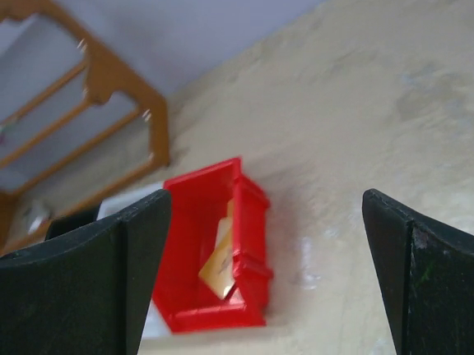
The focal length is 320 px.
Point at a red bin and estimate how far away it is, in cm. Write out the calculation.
Location: (191, 303)
Edge pixels: (207, 167), (214, 328)
Apparent size = √((214 − 207)² + (328 − 167)²) = 161 px
Physical size ≈ 18.2 cm
Distance = focal length × physical size ÷ apparent size = 320 × 18.2 ÷ 161 = 36.2 cm
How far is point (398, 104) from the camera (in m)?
0.404
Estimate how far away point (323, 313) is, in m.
0.329
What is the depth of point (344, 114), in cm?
43.9
